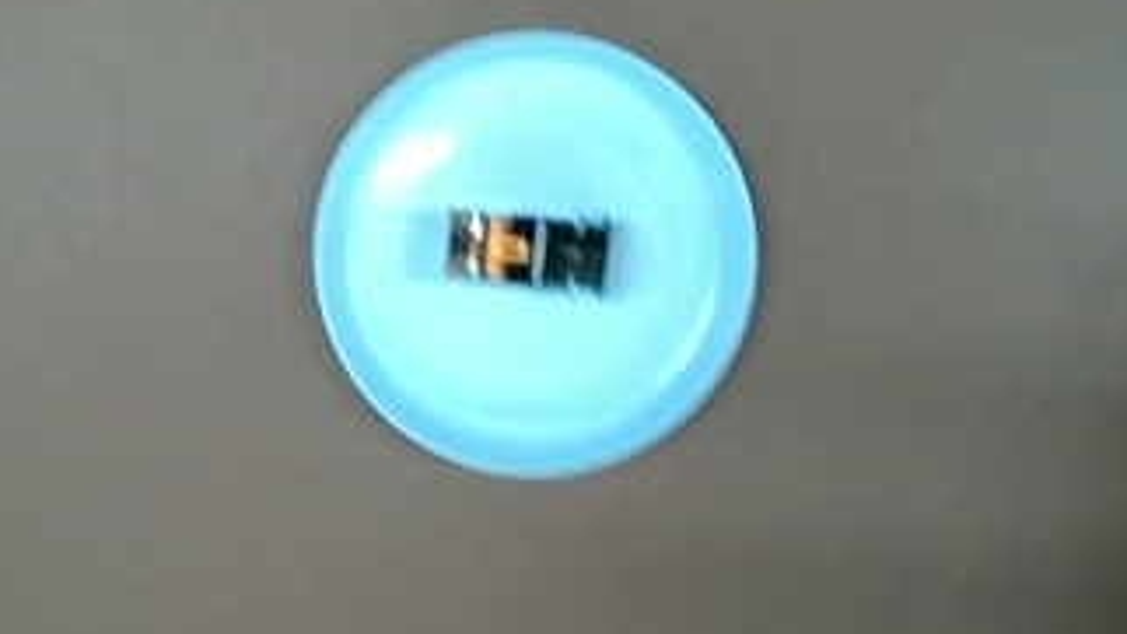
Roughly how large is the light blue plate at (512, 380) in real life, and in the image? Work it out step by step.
Real size ≈ 18.6 cm
Edge pixels: (537, 33), (537, 474)
Size in pixels = 474 - 33 = 441 px
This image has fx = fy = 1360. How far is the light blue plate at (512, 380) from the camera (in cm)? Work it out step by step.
Distance = focal length * real size / size in pixels = 1360 * 18.6 / 441 = 57.4 cm
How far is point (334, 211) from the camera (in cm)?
58.6
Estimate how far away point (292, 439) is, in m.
0.615
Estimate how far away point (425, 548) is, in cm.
61.3
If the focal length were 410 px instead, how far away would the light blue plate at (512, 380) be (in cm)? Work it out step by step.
Distance = focal length * real size / size in pixels = 410 * 18.6 / 441 = 17.3 cm
